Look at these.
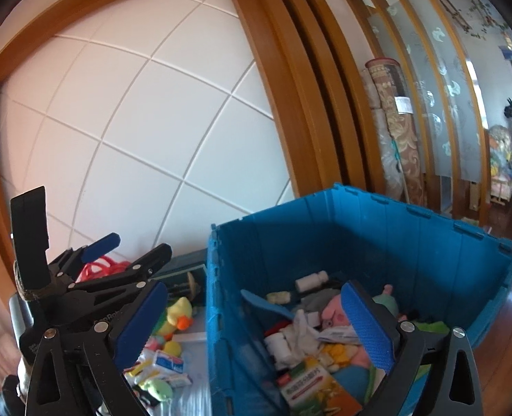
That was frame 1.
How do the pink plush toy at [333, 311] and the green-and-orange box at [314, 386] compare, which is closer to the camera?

green-and-orange box

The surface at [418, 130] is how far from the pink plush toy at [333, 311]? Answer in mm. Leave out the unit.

1135

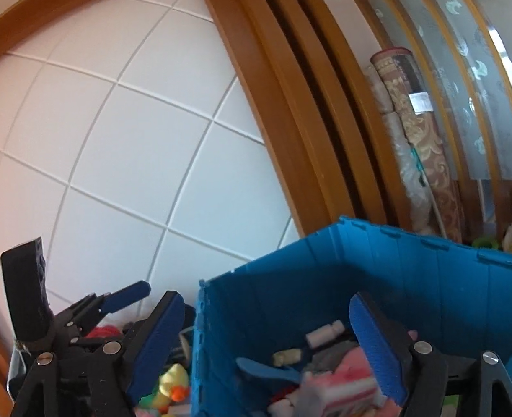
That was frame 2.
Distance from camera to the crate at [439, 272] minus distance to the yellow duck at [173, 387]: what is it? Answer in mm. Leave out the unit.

-209

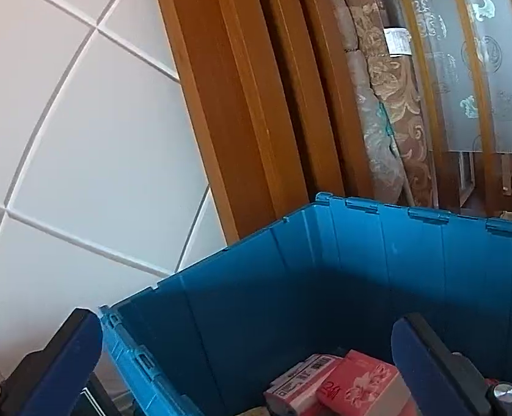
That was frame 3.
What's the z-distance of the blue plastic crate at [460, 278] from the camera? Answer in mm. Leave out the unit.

431

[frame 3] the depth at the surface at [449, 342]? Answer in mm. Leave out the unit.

463

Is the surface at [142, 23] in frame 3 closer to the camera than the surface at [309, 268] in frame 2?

Nope

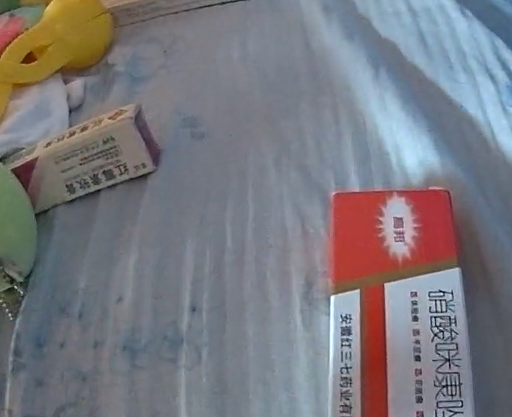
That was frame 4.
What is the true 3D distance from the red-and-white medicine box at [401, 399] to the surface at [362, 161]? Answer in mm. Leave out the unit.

102

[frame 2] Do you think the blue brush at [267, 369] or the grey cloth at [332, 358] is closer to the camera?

blue brush

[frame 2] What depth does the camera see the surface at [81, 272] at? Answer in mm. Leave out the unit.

781

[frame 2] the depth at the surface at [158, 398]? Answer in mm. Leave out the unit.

503

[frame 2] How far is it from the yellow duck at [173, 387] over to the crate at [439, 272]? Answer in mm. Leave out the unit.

649

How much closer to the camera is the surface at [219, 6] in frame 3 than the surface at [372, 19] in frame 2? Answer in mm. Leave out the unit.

346

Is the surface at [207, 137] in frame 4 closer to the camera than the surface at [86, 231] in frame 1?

Yep

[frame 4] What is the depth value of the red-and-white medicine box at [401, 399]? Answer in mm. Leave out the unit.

114

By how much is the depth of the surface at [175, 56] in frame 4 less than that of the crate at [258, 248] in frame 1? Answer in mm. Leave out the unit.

338

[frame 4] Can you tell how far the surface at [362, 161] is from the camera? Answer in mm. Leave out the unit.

189

